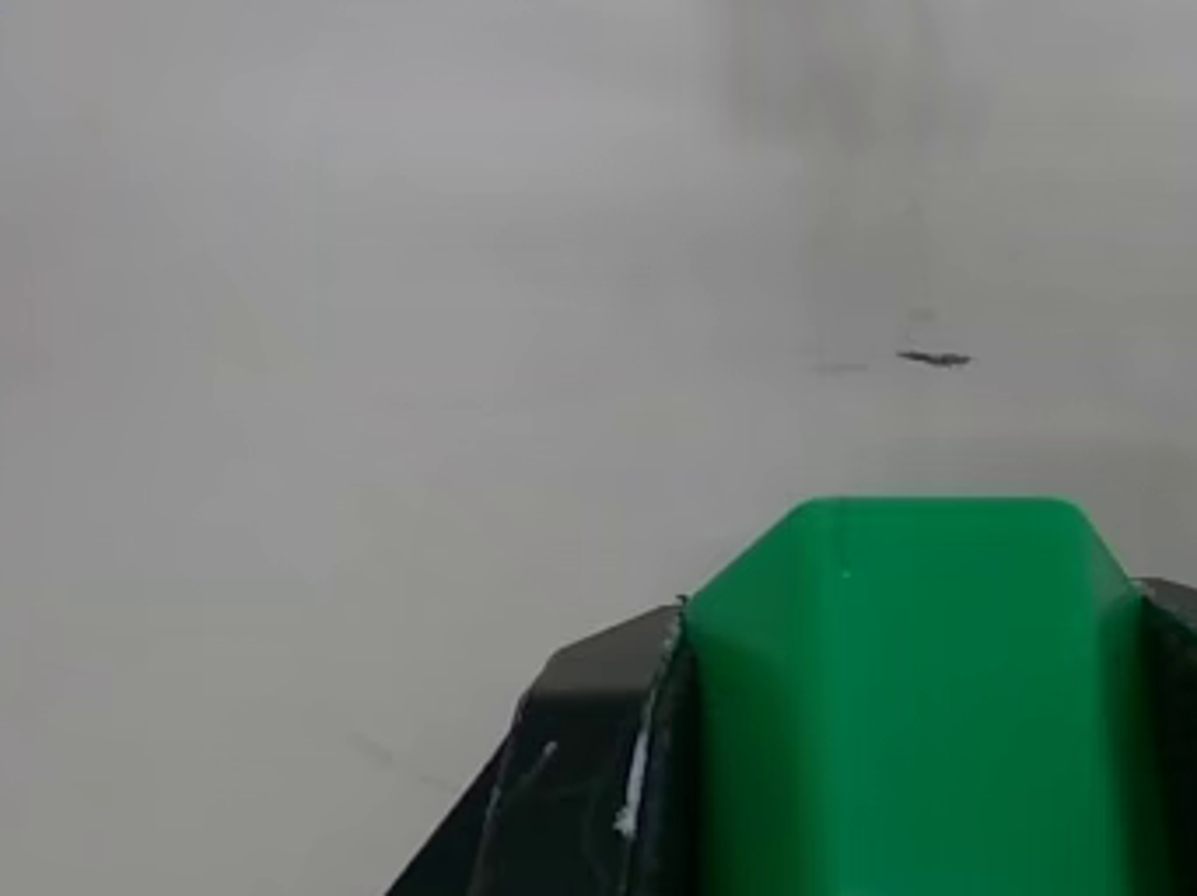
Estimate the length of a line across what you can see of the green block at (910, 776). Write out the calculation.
True size ≈ 2.7 cm
Edges: (706, 783), (1154, 768)
Size in the image = sqrt((1154 - 706)^2 + (783 - 768)^2) = 448 px
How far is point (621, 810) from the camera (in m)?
0.07
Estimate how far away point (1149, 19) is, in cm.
14.8
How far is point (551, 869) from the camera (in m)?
0.07
